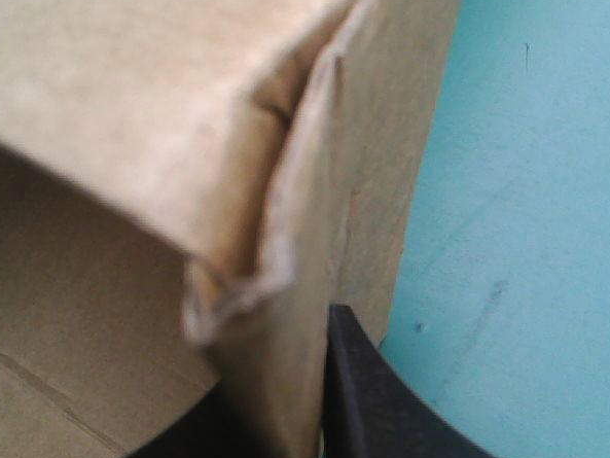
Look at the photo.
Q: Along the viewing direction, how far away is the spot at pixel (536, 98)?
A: Looks like 25.8 cm.
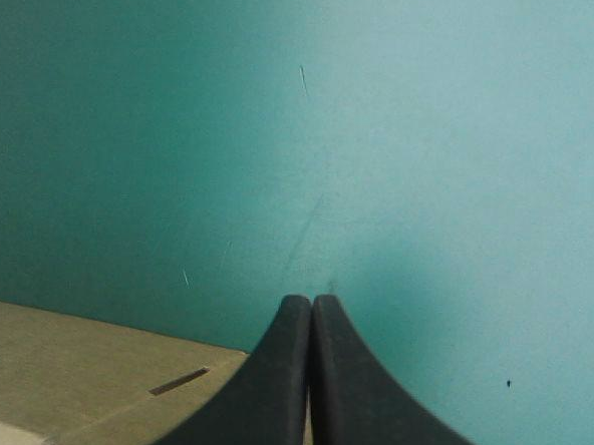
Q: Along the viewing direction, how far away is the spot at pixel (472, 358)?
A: Looks like 28.6 cm.
